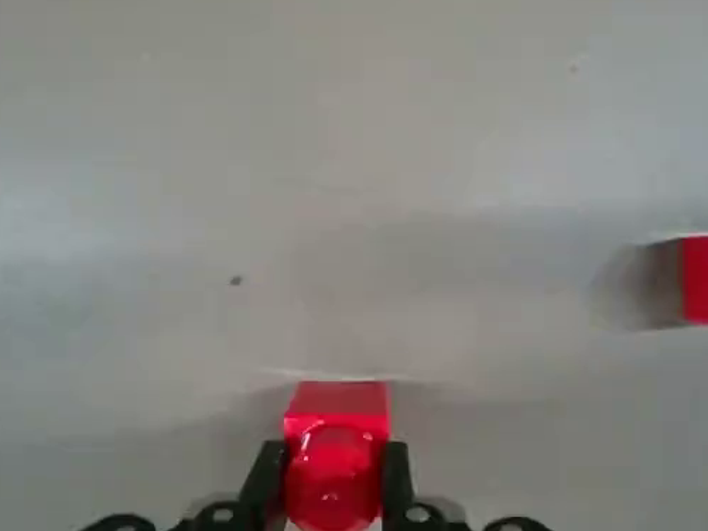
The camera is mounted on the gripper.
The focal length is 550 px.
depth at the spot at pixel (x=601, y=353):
0.191m
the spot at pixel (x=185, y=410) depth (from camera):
0.186m
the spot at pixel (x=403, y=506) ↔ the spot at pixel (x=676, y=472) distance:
0.140m
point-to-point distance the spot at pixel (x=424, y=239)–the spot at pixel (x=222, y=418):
0.092m
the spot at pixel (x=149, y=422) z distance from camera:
0.185m
